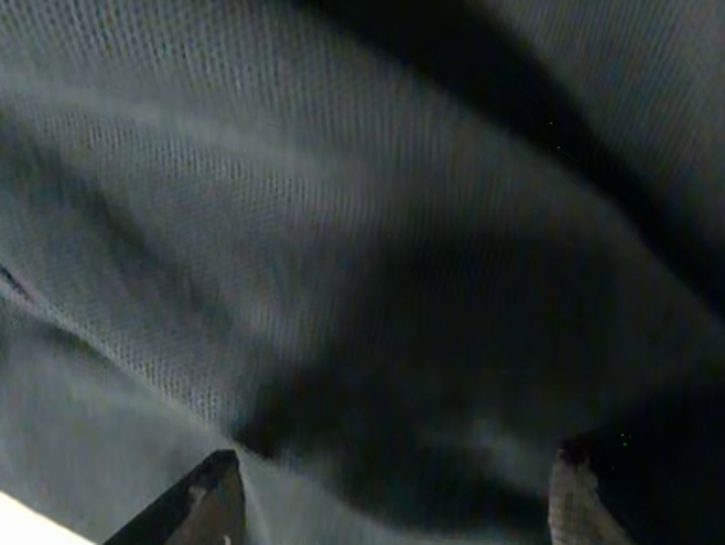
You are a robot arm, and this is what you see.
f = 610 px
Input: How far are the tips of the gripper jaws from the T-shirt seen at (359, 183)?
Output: Approximately 4.9 centimeters
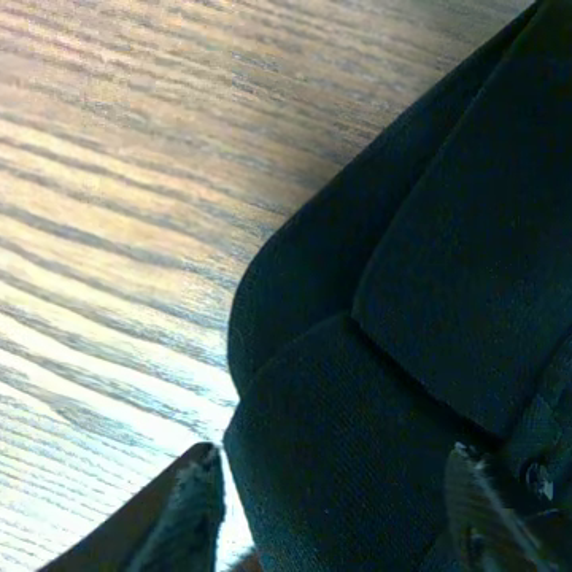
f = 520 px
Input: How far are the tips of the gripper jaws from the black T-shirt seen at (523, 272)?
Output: Approximately 6.5 centimeters
